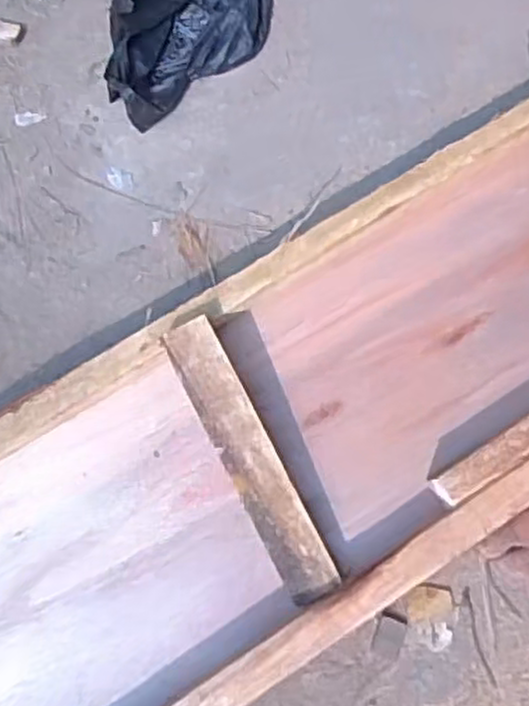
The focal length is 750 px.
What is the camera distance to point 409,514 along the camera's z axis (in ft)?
2.92

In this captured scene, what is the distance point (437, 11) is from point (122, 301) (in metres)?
0.65

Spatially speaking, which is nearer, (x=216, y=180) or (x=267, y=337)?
(x=267, y=337)

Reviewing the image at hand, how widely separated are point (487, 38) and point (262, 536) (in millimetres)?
797

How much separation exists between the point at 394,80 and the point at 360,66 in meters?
0.06

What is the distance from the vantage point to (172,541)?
2.936 ft

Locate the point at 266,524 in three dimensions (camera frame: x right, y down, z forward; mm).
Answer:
(3, 186, 863)

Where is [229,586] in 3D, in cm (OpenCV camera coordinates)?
(-3.8, 25.7, 88.4)

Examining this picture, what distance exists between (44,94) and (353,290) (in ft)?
1.77

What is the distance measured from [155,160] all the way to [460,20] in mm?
518

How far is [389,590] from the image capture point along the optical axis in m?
0.83

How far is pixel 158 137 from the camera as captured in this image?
105.3 centimetres

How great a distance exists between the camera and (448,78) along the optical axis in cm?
108.3

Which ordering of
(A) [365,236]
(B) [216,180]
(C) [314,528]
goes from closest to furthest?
(C) [314,528]
(A) [365,236]
(B) [216,180]

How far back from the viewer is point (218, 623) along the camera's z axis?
34.54 inches

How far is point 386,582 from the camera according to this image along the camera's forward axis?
83.0cm

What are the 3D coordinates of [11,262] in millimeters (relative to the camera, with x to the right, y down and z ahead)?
(-339, -125, 1011)

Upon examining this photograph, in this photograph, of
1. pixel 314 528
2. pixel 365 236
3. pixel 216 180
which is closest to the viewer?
pixel 314 528

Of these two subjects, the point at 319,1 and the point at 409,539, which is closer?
the point at 409,539

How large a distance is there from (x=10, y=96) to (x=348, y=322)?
23.30 inches

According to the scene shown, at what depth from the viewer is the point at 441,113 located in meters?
1.06

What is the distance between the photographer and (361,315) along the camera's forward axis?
94.8 cm
